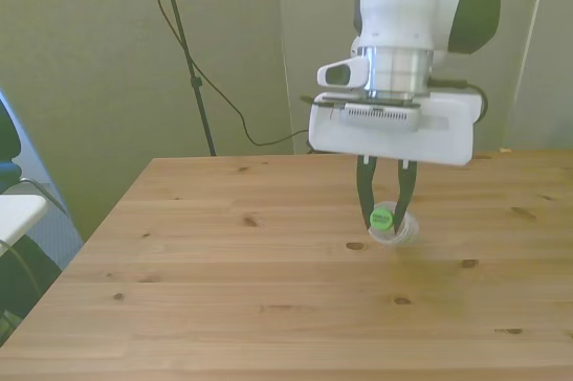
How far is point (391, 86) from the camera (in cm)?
44.9
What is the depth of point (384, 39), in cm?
43.8
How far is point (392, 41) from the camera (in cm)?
43.6
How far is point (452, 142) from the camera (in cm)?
46.4
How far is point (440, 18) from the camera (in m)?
0.50
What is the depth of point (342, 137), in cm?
50.8
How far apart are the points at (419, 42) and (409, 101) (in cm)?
6.4
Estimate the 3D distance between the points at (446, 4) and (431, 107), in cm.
13.7
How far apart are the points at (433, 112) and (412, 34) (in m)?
0.09
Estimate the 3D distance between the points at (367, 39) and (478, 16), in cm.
14.8
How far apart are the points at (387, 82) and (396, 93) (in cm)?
2.2
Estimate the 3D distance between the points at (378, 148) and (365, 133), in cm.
2.4
